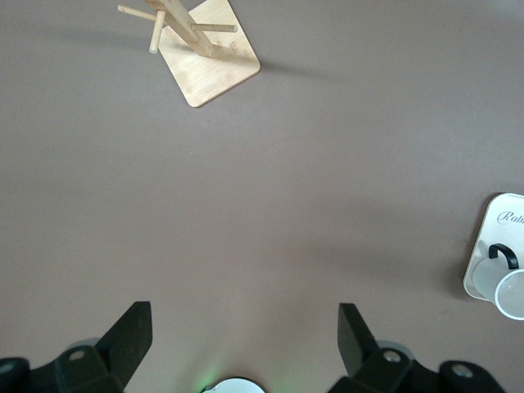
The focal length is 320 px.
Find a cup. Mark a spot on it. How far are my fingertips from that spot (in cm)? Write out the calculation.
Where the fingertips would meet: pixel (244, 319), depth ≈ 16.4 cm
Cup: pixel (493, 283), depth ≈ 57.8 cm
Forward = object depth - fingertip depth = 57.8 - 16.4 = 41.4 cm
Right of the fingertips ≈ 43.1 cm
Down from the fingertips ≈ 9.2 cm
Straight-line distance = √(forward² + right² + down²) = √(41.4² + 43.1² + 9.2²) = 60.5 cm
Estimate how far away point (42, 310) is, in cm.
74.5
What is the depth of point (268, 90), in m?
0.622
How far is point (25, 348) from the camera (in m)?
0.766
